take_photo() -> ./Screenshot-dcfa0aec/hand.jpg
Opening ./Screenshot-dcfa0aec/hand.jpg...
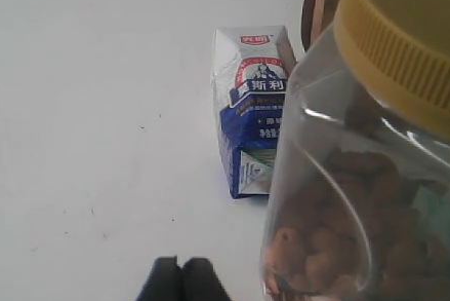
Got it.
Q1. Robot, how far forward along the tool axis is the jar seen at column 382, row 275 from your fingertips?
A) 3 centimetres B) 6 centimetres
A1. A

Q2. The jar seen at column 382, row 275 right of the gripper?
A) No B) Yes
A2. B

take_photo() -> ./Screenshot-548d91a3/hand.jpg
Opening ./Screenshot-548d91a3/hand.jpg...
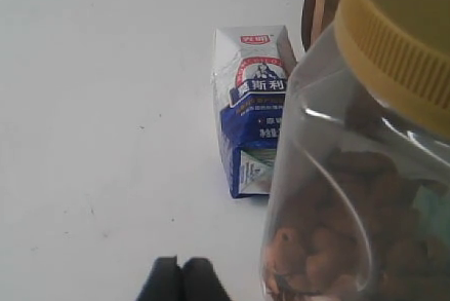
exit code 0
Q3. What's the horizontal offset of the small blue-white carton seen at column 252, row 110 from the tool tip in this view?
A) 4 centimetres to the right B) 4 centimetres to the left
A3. A

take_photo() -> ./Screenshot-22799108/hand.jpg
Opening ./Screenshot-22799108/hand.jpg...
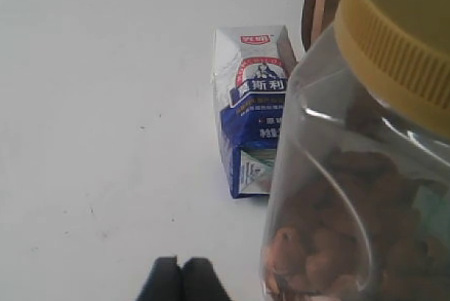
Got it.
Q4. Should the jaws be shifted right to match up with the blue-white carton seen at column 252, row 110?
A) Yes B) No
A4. A

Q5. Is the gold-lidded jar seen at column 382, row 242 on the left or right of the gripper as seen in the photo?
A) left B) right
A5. B

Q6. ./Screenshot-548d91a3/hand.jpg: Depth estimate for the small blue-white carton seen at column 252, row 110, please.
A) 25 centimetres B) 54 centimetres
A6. A

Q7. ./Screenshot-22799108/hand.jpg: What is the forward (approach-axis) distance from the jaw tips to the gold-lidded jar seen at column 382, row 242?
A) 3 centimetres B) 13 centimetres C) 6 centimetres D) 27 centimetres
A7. A

